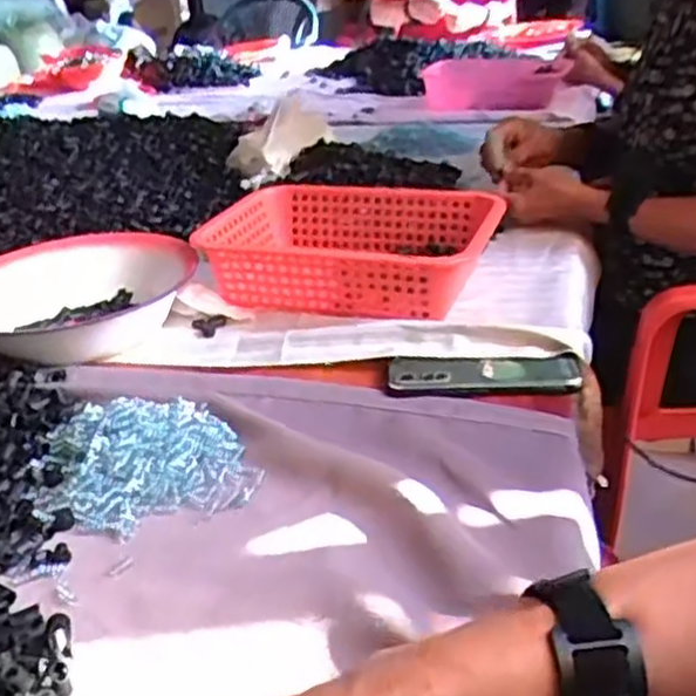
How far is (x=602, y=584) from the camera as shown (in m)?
0.359

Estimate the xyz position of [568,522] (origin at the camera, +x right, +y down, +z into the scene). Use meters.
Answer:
(0.149, 0.117, 0.559)

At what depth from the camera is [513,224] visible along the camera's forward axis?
45.48 inches

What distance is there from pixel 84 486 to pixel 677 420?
2.721 ft

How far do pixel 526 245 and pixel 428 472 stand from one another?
23.17 inches

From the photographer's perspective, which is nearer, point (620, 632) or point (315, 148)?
point (620, 632)

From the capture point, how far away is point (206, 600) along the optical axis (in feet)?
1.623

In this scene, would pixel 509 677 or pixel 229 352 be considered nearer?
pixel 509 677

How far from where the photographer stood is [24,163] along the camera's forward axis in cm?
123.0

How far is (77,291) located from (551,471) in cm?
59.6

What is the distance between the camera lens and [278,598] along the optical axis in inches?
19.58

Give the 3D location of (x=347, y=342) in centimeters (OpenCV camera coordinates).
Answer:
(-0.1, -0.5, 78.3)

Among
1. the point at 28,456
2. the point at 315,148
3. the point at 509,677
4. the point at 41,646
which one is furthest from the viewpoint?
the point at 315,148

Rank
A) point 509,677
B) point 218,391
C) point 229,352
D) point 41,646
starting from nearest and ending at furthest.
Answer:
1. point 509,677
2. point 41,646
3. point 218,391
4. point 229,352

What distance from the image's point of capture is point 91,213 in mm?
1157

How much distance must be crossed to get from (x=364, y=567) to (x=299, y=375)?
275 millimetres

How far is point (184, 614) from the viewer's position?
48.7cm

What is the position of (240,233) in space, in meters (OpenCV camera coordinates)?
(-0.134, -0.143, 1.024)

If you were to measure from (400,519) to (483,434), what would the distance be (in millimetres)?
134

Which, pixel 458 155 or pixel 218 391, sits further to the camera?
pixel 458 155

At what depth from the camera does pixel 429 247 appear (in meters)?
1.055

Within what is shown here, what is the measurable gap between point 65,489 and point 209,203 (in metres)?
0.710

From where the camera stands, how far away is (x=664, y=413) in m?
1.113
